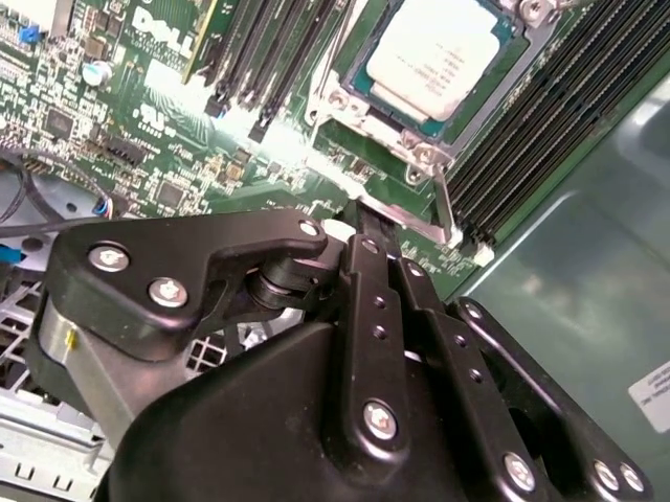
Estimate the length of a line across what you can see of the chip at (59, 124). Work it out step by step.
Physical size ≈ 1.3 cm
Edge pixels: (45, 119), (71, 129)
Apparent size = sqrt((71 - 45)^2 + (129 - 119)^2) = 28 px
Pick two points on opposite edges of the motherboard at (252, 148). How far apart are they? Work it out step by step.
Physical size ≈ 26.8 cm
Edge pixels: (32, 148), (589, 148)
Apparent size = 589 - 32 = 557 px
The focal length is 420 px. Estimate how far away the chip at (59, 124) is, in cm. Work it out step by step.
Distance from the camera = focal length * physical size / apparent size = 420 * 1.3 / 28 = 19.5 cm
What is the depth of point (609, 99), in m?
0.178
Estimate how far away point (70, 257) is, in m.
0.069
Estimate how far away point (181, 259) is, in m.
0.082
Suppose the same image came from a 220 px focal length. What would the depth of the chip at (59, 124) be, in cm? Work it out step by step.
Distance from the camera = focal length * physical size / apparent size = 220 * 1.3 / 28 = 10.2 cm
